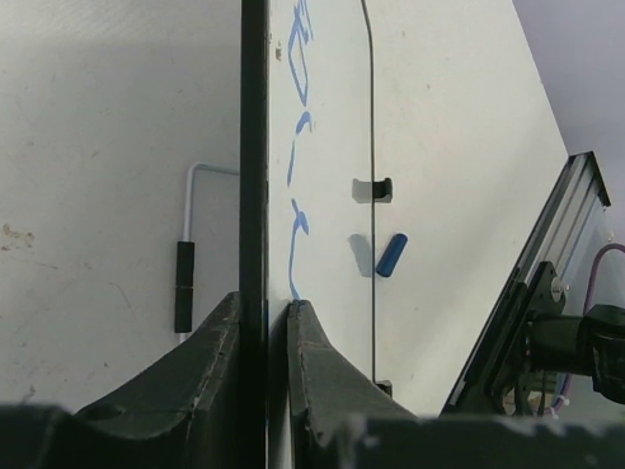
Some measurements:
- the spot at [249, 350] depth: 5 in
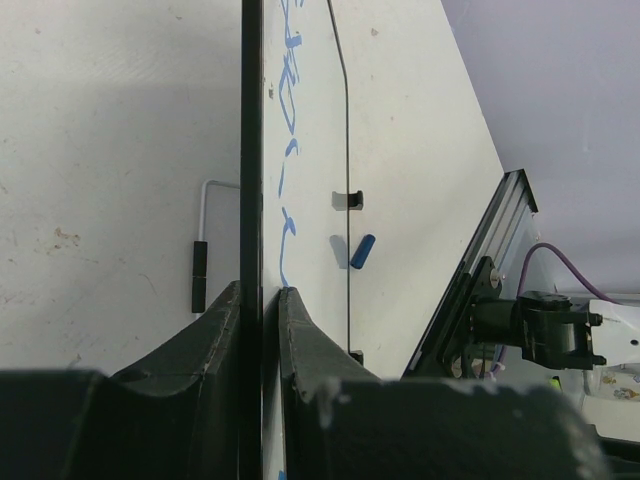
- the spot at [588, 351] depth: 20 in
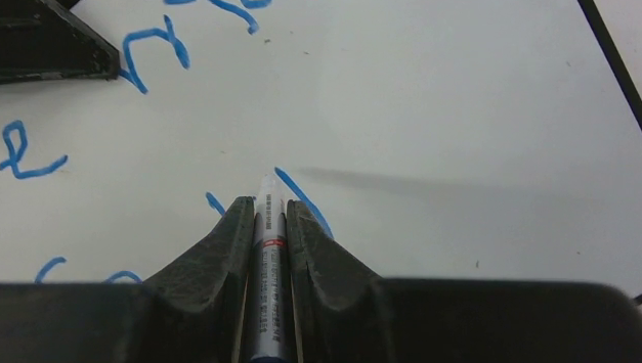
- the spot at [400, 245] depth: 9 in
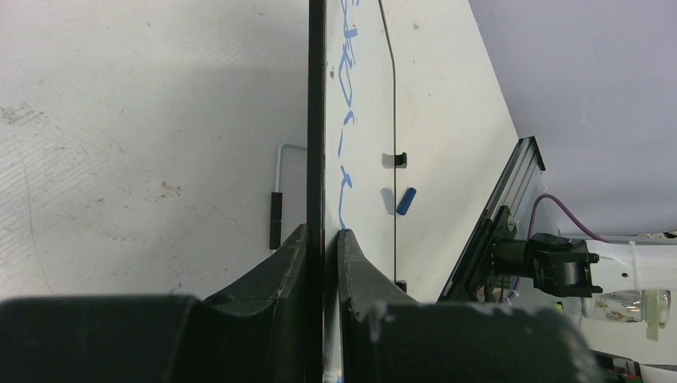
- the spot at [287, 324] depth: 3 in
